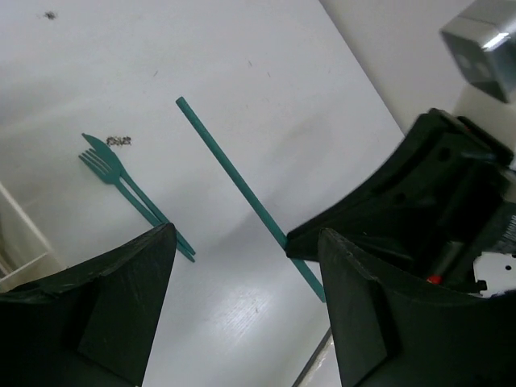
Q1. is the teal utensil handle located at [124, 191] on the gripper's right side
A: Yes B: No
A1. B

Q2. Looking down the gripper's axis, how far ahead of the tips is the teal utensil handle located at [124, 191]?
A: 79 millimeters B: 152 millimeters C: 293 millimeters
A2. B

